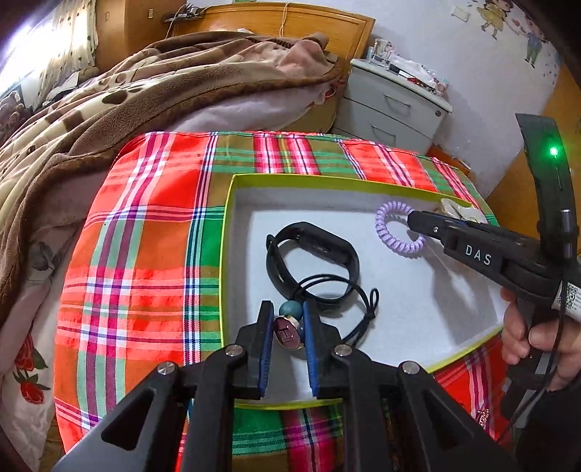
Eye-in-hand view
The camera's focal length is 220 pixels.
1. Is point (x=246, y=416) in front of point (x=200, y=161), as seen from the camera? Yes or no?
yes
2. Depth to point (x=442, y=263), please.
Depth: 18.0cm.
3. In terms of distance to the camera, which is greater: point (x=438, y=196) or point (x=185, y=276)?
Point (x=438, y=196) is further away.
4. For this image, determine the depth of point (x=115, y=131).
Roughly 24.1cm.
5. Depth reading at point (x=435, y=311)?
Maybe 15.1cm.
